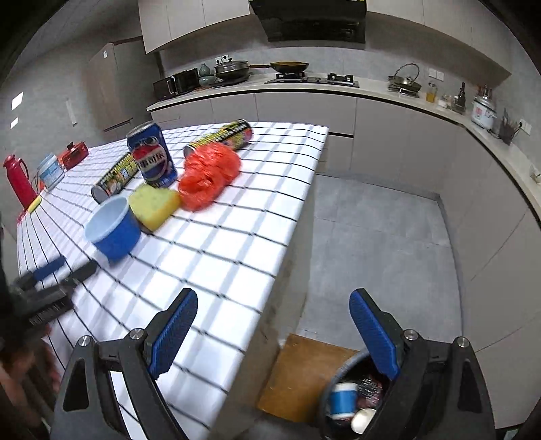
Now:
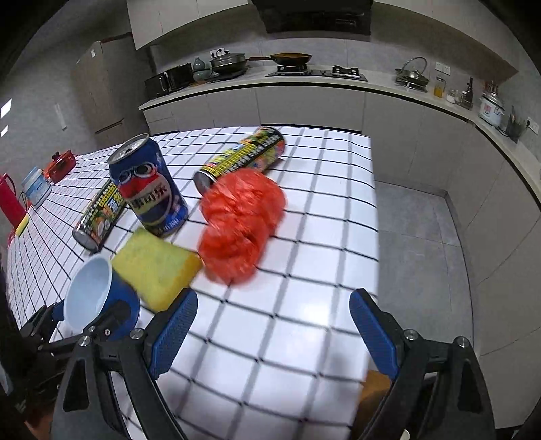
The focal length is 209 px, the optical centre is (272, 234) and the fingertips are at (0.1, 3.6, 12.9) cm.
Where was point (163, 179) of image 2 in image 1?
[162, 149]
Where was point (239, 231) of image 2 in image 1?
[203, 174]
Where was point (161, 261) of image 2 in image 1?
[155, 198]
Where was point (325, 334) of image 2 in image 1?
[248, 237]
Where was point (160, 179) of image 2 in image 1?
[160, 148]
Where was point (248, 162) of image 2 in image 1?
[220, 141]
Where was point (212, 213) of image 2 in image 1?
[189, 165]
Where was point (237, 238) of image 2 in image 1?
[201, 179]
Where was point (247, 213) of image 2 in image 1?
[209, 164]
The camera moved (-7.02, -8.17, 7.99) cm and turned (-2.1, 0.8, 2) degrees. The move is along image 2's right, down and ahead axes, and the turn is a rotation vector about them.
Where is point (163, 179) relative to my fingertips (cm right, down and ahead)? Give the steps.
In image 1: (162, 149)
Lens distortion: too large to triangulate
Estimated depth ≈ 18.8 cm
Right of the camera ≈ -11.2 cm
Down from the camera ≈ -5.6 cm
Offset = (right, down, depth) - fingertips = (-11.2, -5.6, 18.8) - (0.1, 3.6, 12.9) = (-11.3, -9.2, 5.9) cm
Would closing now pinch that exact spot? no
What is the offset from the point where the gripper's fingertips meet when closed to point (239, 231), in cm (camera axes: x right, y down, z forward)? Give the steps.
In image 1: (203, 174)
Lens distortion: too large to triangulate
Estimated depth ≈ 17.4 cm
Right of the camera = (x - centre x) × depth / focal length = (239 - 272) × 17.4 / 209 = -2.7 cm
Down from the camera = (y - centre y) × depth / focal length = (231 - 234) × 17.4 / 209 = -0.2 cm
Offset = (right, down, depth) - fingertips = (-2.7, -0.2, 17.4) - (0.1, 3.6, 12.9) = (-2.8, -3.8, 4.5) cm
Would closing now pinch that exact spot? no
